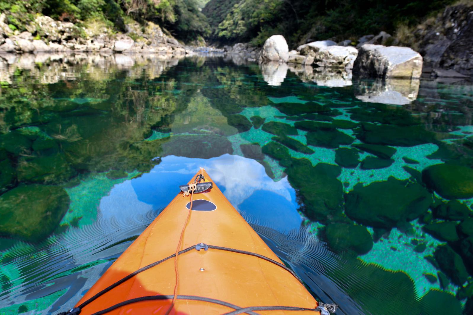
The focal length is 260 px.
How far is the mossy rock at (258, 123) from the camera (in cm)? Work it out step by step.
Opposite edges: (249, 118), (265, 118)
Actual size: about 31.2 cm
Size in the image = 265 - 249 = 16 px
Depth = focal length * actual size / size in the image = 260 * 31.2 / 16 = 507.0 cm
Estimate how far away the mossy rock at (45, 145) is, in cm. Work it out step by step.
Opposite edges: (31, 146), (56, 142)
Actual size: about 35.6 cm
Size in the image = sqrt((56 - 31)^2 + (146 - 142)^2) = 25 px
Depth = focal length * actual size / size in the image = 260 * 35.6 / 25 = 370.2 cm
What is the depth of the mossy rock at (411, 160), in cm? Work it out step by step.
Opposite edges: (402, 158), (418, 163)
Actual size: about 24.0 cm
Size in the image = sqrt((418 - 402)^2 + (163 - 158)^2) = 17 px
Depth = focal length * actual size / size in the image = 260 * 24.0 / 17 = 367.1 cm
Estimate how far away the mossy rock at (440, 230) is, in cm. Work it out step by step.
Opposite edges: (423, 229), (456, 229)
Actual size: about 30.3 cm
Size in the image = 456 - 423 = 33 px
Depth = focal length * actual size / size in the image = 260 * 30.3 / 33 = 238.7 cm
